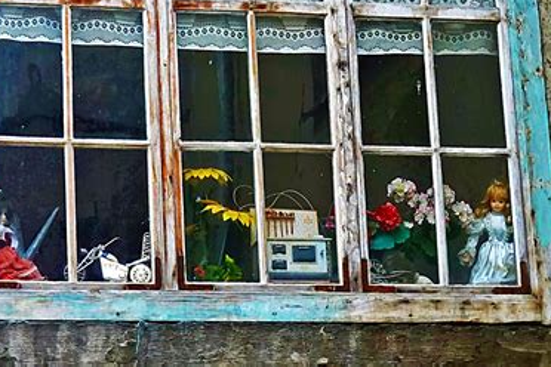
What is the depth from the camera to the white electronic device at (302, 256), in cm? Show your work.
Edge pixels: (267, 258), (331, 258)
Physical span across the view ≈ 21.5 cm
Apparent span = 331 − 267 = 64 px
Focal length ≈ 2200 px
Depth = focal length × physical span ÷ apparent span = 2200 × 21.5 ÷ 64 = 739.1 cm
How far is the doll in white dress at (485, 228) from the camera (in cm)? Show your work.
Edge pixels: (494, 181), (501, 285)
Physical span across the view ≈ 36.2 cm
Apparent span = √((501 − 494)² + (285 − 181)²) = 104 px
Depth = focal length × physical span ÷ apparent span = 2200 × 36.2 ÷ 104 = 765.8 cm
